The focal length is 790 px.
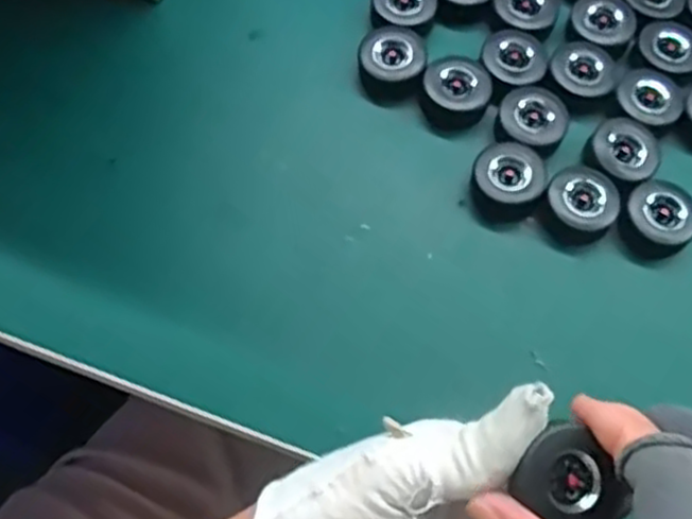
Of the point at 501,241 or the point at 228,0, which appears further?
the point at 228,0

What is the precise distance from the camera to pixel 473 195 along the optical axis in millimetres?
407

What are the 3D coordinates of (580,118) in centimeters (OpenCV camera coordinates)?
(12.5, -7.5, 41.0)

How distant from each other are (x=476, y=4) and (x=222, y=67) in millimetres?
147

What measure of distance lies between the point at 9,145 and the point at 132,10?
10.2 centimetres

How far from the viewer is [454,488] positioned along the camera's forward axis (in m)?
0.279

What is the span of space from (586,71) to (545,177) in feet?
0.245

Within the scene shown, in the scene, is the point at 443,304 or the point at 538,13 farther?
the point at 538,13

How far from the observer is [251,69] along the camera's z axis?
0.434 m

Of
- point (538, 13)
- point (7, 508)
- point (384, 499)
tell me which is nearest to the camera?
point (384, 499)

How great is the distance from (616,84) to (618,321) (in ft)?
0.421

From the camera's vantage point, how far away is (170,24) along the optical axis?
443 mm

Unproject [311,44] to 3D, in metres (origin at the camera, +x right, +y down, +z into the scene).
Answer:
(-0.019, -0.122, 0.441)

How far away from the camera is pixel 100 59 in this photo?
1.439 ft

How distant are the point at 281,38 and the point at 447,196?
0.433 feet

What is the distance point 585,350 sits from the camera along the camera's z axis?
0.400 m

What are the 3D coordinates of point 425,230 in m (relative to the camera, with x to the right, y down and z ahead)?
(0.040, -0.015, 0.401)

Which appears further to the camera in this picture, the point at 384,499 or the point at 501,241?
the point at 501,241

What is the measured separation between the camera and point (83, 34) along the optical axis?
442 millimetres

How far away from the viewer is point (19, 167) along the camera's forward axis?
1.358 feet

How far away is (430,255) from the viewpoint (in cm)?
39.7

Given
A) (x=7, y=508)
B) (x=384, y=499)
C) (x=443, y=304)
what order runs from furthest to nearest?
(x=7, y=508), (x=443, y=304), (x=384, y=499)

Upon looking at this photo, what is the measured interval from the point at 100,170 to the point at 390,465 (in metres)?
0.227
